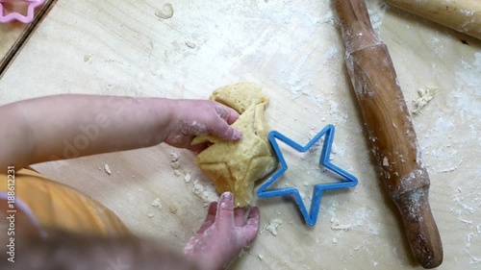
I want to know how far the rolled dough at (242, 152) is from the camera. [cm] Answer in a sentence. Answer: From the viewpoint of this photo, the rolled dough at (242, 152) is 68.4 cm away.
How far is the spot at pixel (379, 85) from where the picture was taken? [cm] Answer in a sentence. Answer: Seen from the camera, the spot at pixel (379, 85) lies at a depth of 68.6 cm.
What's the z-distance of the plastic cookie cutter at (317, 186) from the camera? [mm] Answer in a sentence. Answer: The range from the camera to the plastic cookie cutter at (317, 186) is 699 mm.
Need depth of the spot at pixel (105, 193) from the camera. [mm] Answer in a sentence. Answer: The z-distance from the camera to the spot at pixel (105, 193) is 738 mm.
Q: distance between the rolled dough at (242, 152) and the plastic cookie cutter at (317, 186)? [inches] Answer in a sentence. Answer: The distance of the rolled dough at (242, 152) from the plastic cookie cutter at (317, 186) is about 3.2 in.
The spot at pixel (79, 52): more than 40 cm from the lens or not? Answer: yes
